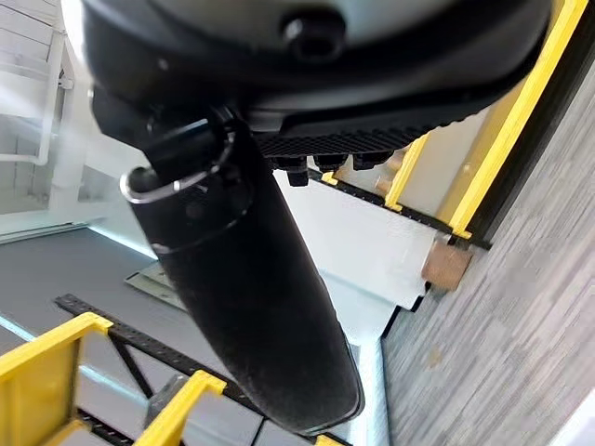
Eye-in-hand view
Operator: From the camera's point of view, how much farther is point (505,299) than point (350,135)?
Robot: The gap is 100.8 centimetres.
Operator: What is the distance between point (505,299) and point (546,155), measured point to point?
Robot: approx 62.3 centimetres
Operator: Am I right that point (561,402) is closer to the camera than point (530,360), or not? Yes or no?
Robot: Yes
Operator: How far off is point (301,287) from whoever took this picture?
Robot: Close to 7.9 centimetres.
